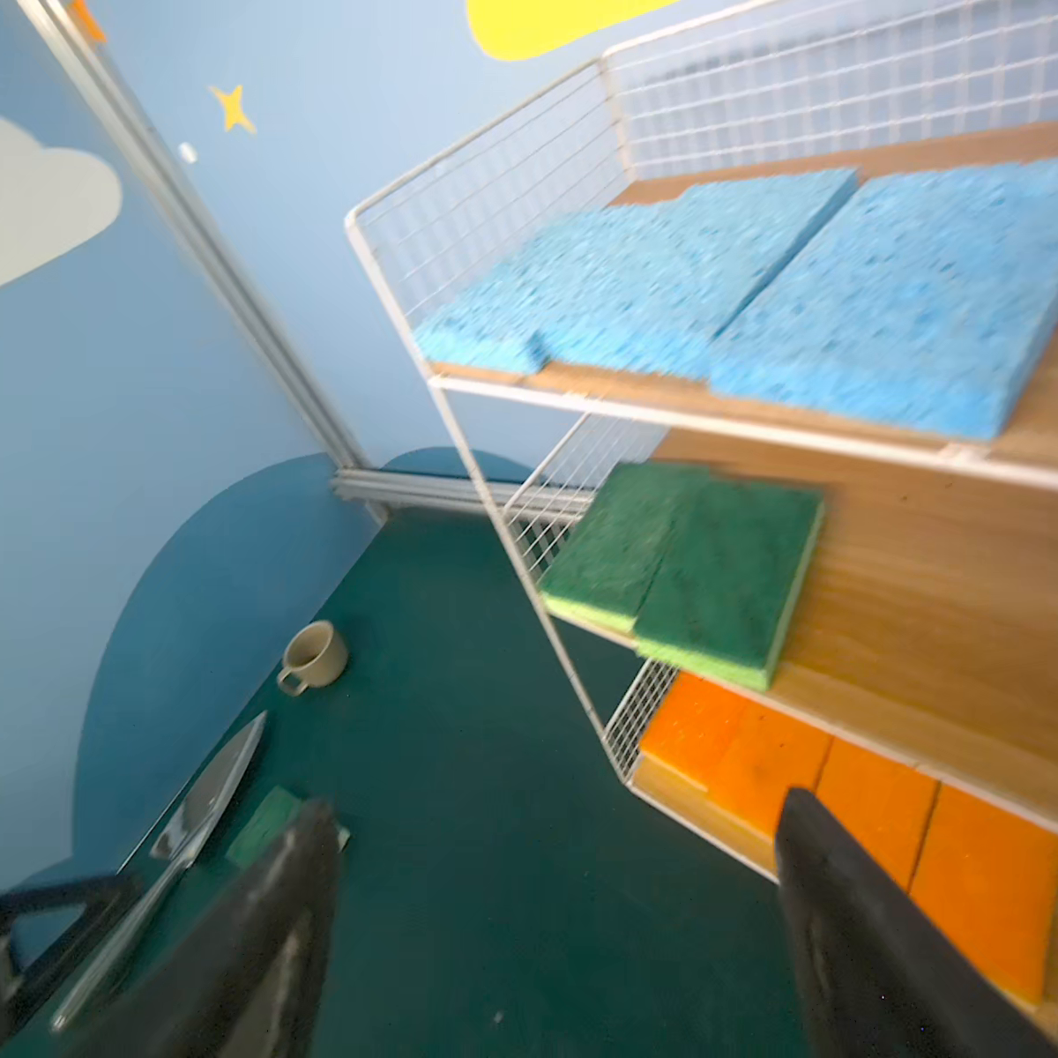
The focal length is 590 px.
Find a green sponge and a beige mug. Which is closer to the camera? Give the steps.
Green sponge: pixel (712, 622), depth: about 31.3 cm
Beige mug: pixel (313, 659), depth: about 77.9 cm
Comparison: 31.3 < 77.9
Closer to the camera: green sponge
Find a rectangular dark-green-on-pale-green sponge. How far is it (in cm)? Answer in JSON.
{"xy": [595, 582], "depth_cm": 36.6}
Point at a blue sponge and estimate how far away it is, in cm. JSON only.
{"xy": [901, 328], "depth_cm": 15.8}
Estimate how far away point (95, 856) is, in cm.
71.1
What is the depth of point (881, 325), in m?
0.16
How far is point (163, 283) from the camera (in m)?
0.73
